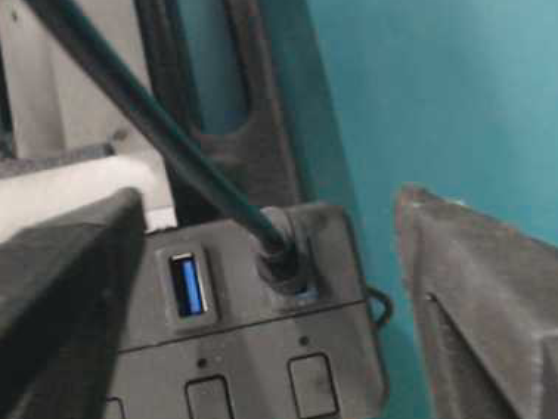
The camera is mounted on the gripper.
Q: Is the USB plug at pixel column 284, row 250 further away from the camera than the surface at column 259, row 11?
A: no
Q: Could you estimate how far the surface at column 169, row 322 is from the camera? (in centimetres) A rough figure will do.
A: 19
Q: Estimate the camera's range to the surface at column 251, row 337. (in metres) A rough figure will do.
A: 0.19
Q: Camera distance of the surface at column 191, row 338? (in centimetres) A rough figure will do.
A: 19
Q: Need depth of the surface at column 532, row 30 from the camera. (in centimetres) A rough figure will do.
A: 27
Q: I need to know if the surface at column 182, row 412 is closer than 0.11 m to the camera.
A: no
